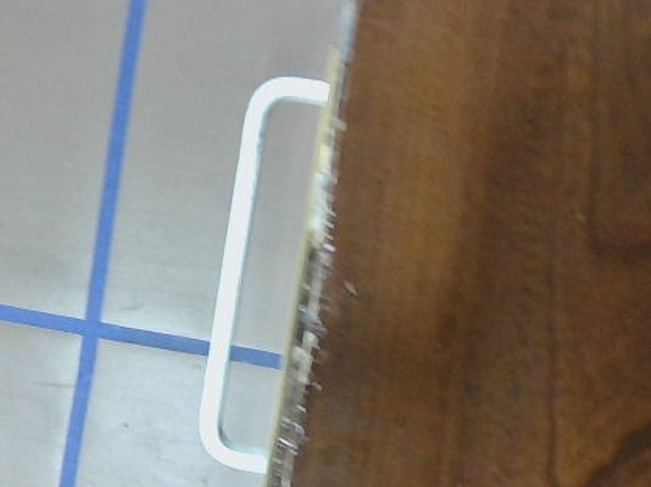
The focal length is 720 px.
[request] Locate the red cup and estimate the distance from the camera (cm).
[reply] No red cup in this image.
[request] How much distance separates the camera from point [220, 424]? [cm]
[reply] 45.7 cm.
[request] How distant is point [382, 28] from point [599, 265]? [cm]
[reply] 11.1 cm.
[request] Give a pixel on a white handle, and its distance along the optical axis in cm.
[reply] [229, 305], 45.8 cm
